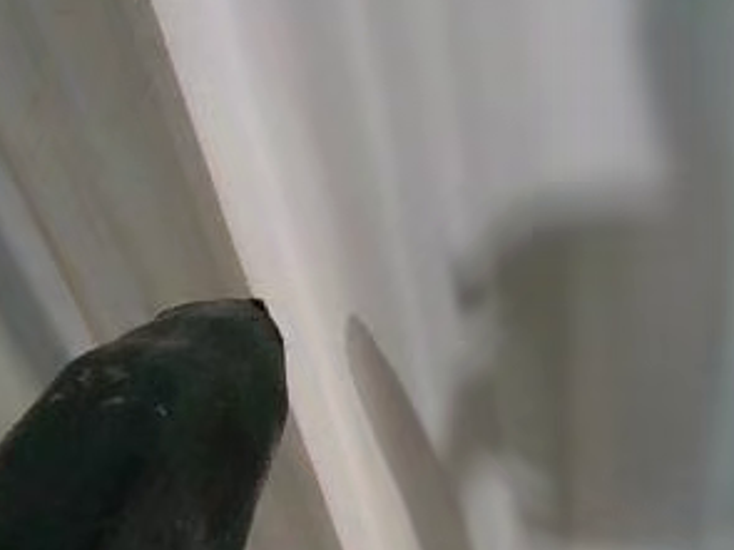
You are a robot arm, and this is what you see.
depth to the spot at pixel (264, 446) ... 10.4 cm
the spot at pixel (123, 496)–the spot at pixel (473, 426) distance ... 11.1 cm
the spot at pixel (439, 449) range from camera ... 18.3 cm
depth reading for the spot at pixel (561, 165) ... 13.2 cm
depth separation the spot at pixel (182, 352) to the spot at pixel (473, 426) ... 8.8 cm
